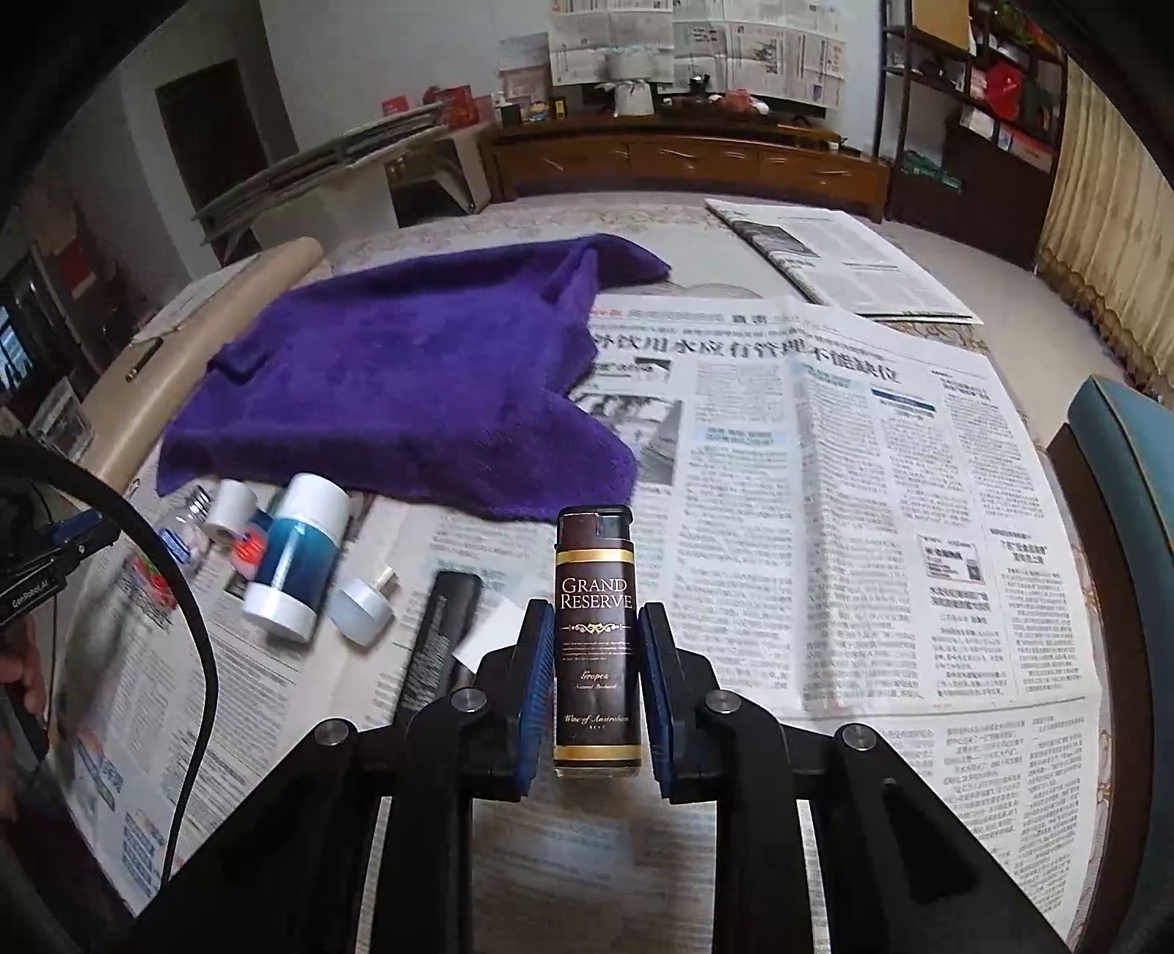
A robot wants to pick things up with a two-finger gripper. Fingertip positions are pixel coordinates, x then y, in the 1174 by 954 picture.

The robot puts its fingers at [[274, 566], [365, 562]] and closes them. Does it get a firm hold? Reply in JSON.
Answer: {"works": true}

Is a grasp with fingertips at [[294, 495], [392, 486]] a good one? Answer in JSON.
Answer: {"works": false, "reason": "slips"}

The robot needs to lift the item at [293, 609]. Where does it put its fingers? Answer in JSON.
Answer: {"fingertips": [[284, 655], [369, 500]]}

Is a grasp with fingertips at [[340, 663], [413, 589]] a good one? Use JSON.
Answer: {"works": true}

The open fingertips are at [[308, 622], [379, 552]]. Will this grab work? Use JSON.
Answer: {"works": false, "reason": "misses"}

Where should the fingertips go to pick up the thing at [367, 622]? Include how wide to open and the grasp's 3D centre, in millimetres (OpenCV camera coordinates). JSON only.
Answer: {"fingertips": [[338, 653], [405, 585]], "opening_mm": 44, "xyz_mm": [-97, 51, 174]}

